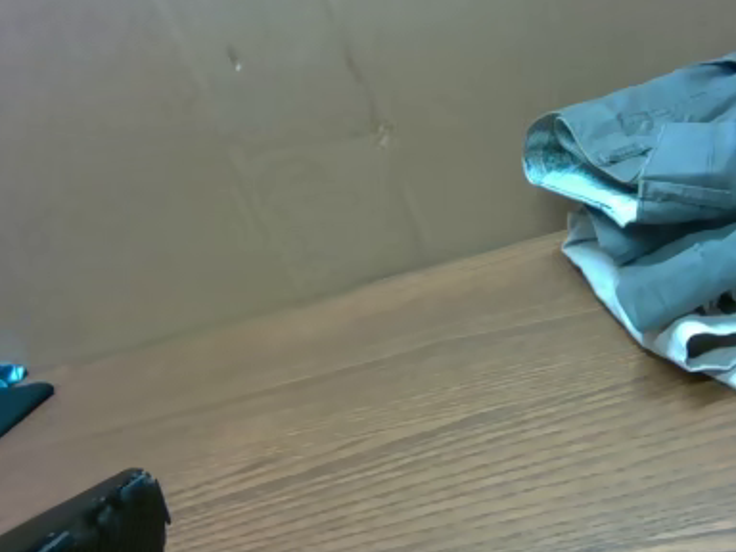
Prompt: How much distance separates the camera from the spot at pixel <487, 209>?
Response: 0.614 m

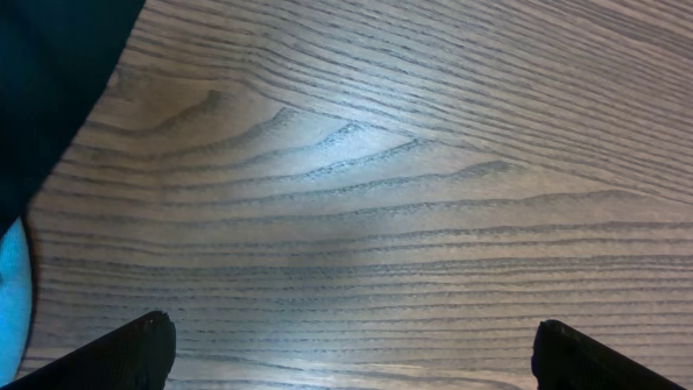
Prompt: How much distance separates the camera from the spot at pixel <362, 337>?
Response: 0.196 m

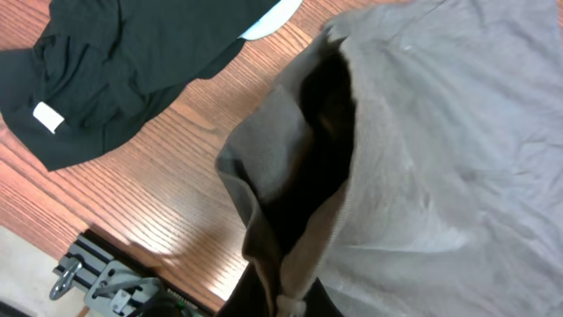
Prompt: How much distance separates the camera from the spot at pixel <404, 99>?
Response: 0.364 m

